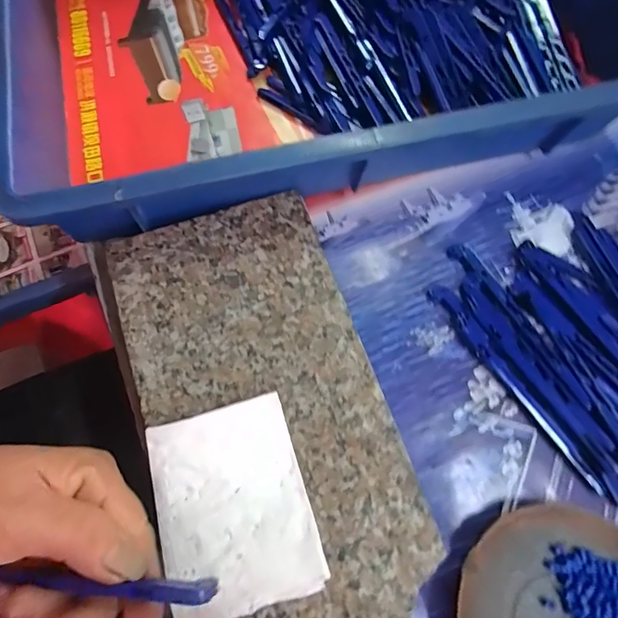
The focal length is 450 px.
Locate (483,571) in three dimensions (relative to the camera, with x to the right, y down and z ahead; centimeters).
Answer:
(8.9, 13.5, 25.7)

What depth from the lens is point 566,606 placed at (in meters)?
0.26

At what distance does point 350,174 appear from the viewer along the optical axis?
11.33 inches

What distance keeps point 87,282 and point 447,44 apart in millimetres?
371

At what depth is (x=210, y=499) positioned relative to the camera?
0.24 m

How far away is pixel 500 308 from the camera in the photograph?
0.996ft

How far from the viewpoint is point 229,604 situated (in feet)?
0.74

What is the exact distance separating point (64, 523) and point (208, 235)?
0.17m

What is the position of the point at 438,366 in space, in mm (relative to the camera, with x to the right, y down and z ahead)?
(80, 35, 297)

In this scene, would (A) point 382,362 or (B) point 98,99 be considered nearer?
(A) point 382,362

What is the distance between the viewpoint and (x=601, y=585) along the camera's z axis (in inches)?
10.31

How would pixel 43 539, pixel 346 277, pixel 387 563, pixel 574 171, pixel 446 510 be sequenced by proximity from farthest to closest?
pixel 574 171 > pixel 346 277 > pixel 446 510 > pixel 387 563 > pixel 43 539

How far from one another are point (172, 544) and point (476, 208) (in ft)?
0.95

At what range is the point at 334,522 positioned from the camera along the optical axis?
9.66 inches

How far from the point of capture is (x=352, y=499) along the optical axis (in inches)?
9.80

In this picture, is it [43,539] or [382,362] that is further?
[382,362]

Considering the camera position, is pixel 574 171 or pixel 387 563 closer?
pixel 387 563

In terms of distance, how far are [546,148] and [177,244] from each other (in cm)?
27.3

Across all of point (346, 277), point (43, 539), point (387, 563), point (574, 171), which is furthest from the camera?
point (574, 171)

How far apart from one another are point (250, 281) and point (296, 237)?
0.04 m

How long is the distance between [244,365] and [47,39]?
0.32m

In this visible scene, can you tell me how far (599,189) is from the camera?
0.34 meters

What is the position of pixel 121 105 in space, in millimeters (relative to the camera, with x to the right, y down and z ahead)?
(-149, -161, 325)
